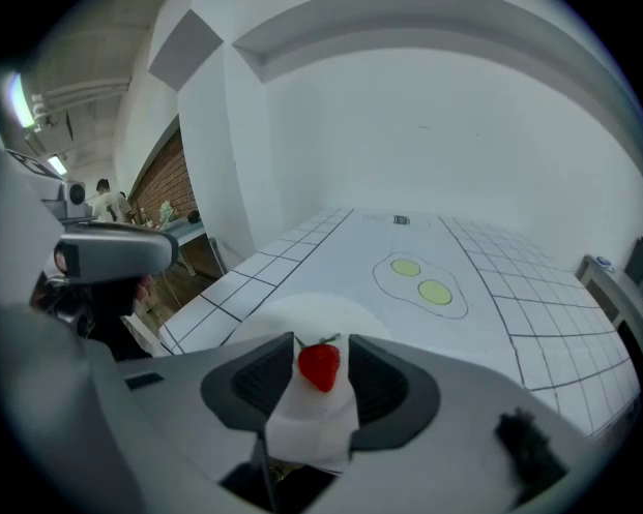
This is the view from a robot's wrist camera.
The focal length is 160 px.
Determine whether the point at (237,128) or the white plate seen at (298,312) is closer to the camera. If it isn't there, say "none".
The white plate seen at (298,312) is nearer.
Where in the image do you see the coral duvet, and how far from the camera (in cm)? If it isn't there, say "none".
none
